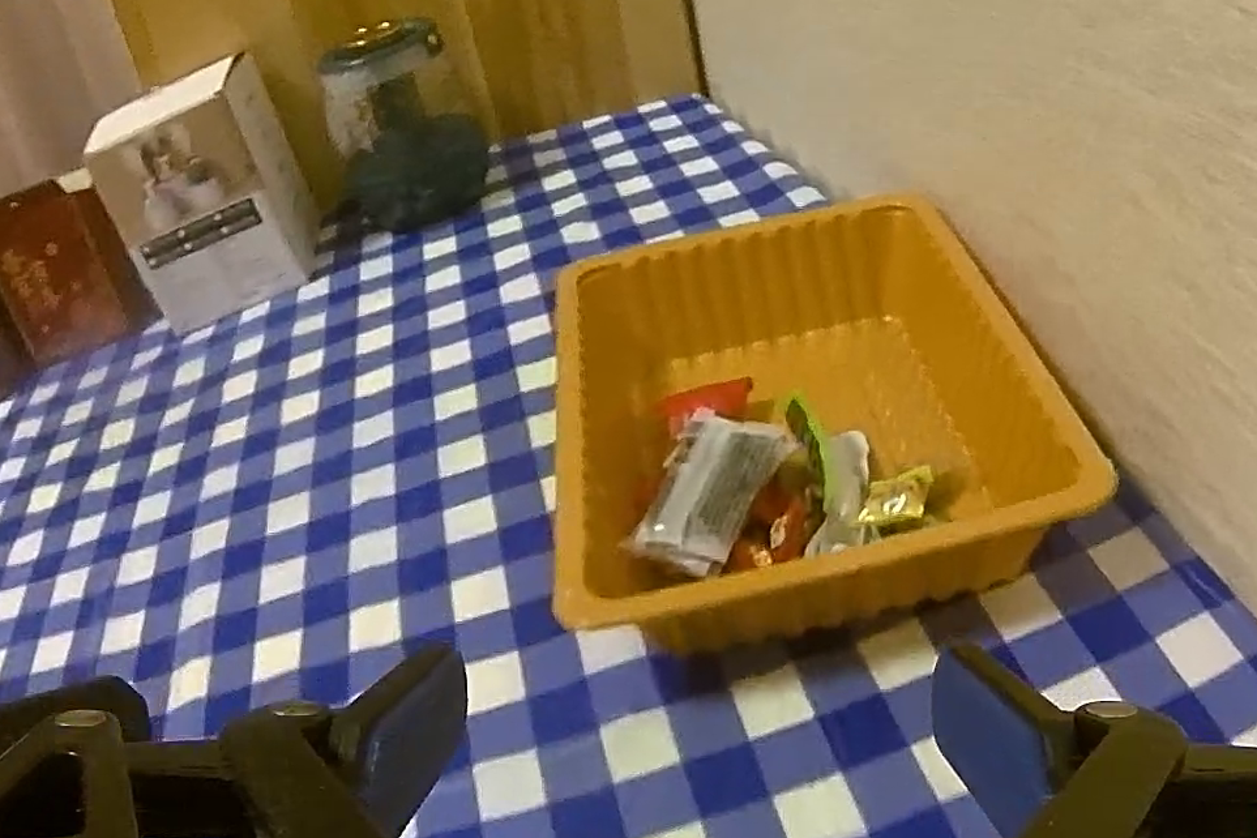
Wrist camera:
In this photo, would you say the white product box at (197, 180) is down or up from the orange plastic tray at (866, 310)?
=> up
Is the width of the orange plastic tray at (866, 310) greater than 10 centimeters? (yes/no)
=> yes
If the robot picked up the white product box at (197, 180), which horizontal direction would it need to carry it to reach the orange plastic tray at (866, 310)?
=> right
